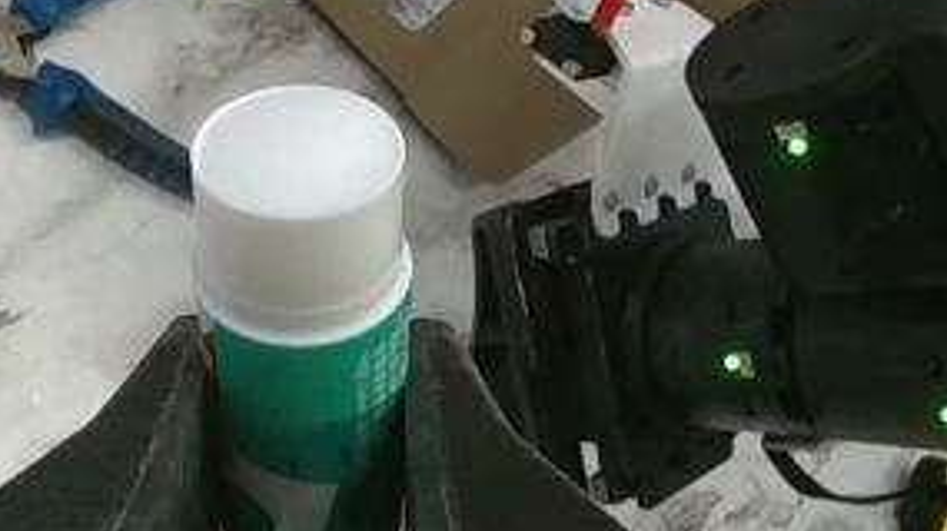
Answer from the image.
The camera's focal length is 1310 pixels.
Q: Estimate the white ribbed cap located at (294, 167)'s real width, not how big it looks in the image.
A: Probably around 1.7 centimetres.
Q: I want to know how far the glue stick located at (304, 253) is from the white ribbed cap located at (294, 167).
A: Somewhere around 0.7 centimetres.
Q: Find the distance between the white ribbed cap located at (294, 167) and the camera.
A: About 10.6 centimetres from the camera.
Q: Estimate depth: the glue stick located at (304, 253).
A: It's about 10.5 centimetres away.
